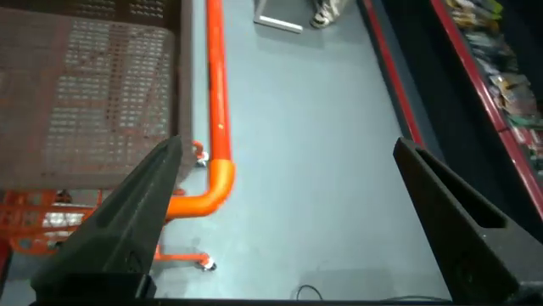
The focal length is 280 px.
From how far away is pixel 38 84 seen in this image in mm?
401

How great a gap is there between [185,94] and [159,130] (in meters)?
0.090

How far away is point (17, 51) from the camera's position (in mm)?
410

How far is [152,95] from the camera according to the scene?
45.1 cm

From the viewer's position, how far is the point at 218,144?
1.058ft

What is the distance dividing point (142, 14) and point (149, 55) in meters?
0.077

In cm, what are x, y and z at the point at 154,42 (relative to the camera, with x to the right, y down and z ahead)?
(-20.4, -19.6, 49.3)

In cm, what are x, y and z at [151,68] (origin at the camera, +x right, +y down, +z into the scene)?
(-20.1, -14.2, 47.1)

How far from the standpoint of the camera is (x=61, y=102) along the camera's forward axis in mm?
401

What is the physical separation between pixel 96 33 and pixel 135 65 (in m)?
0.084

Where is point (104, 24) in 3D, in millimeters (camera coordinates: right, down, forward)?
(-284, -220, 476)

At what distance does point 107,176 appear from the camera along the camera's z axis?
31.5cm

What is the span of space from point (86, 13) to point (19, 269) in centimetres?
87.7

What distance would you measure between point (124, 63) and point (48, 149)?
0.580ft

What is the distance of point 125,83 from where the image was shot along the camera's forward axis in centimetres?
44.5

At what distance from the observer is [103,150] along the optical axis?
39.4 centimetres

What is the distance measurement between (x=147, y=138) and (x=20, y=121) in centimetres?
16.0

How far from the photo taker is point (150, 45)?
488 millimetres
